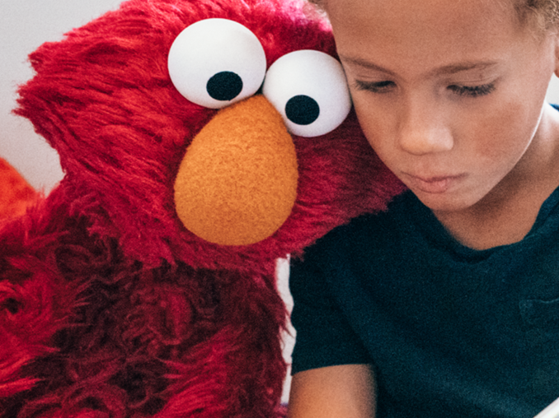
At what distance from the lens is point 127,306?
644 millimetres

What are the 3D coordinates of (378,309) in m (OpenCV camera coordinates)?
(0.09, 0.09, 0.66)

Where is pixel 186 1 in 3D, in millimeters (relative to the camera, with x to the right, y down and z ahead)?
(-68, -153, 567)

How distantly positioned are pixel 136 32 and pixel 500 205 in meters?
0.32

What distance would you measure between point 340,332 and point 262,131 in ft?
0.79

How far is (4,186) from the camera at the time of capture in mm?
1022

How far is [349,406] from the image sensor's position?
0.65 metres

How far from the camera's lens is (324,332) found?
2.22ft

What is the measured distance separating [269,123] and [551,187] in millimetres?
252

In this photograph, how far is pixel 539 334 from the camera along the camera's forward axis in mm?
600

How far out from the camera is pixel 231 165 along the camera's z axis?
0.49 m

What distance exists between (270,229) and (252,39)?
13cm

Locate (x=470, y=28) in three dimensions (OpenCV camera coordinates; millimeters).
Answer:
(118, -111, 472)

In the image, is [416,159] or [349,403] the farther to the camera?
[349,403]

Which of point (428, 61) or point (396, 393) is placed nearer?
point (428, 61)

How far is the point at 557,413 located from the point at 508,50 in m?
0.27

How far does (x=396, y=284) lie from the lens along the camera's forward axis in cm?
65

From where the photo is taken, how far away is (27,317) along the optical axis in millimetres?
626

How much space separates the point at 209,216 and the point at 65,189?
166mm

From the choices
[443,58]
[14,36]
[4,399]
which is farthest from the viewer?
[14,36]

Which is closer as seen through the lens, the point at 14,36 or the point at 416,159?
the point at 416,159

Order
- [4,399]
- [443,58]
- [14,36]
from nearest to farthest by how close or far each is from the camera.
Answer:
1. [443,58]
2. [4,399]
3. [14,36]

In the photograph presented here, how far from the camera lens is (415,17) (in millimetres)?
472
